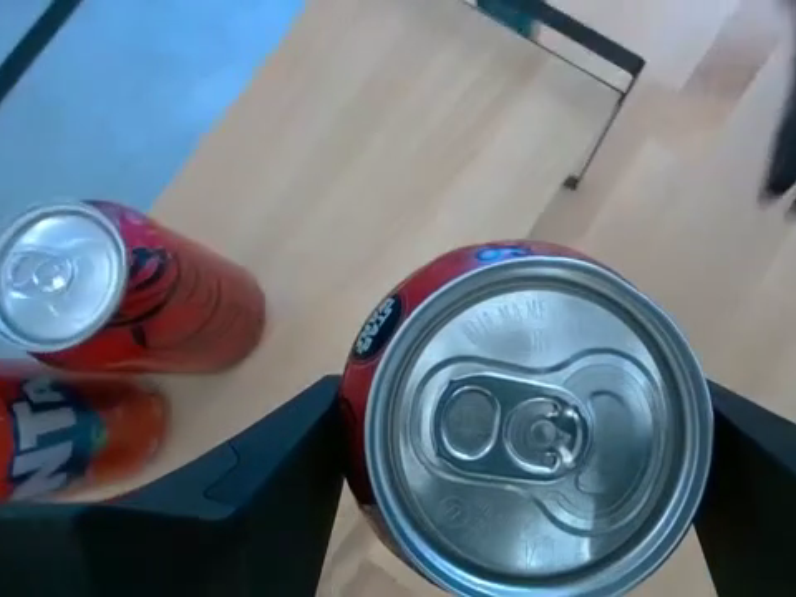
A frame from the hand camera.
If the red can at (27, 431) were knocked straight sideways toward the closer of the photo's left and right edges, which edge would it head for, left or right?
Answer: Left.
If this picture were rotated 90 degrees clockwise, which of the red can at (27, 431) or the Coke can at (108, 292) would be further left?
Answer: The red can.
